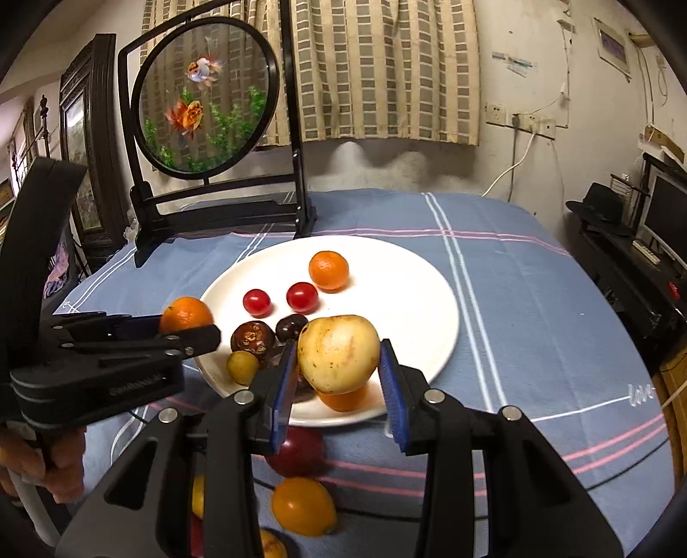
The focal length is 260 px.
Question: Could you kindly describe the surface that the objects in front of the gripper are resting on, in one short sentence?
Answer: They are on a table covered with a blue cloth with white and pink stripes.

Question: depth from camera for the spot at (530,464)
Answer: 1.8 inches

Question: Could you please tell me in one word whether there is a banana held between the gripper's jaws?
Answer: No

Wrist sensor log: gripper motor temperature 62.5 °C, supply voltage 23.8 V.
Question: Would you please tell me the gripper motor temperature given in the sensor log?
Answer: The gripper motor temperature is 62.5 °C.

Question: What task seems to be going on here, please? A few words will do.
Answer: Sorting or moving fruit with grippers

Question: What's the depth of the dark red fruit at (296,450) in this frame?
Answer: 5.2 inches

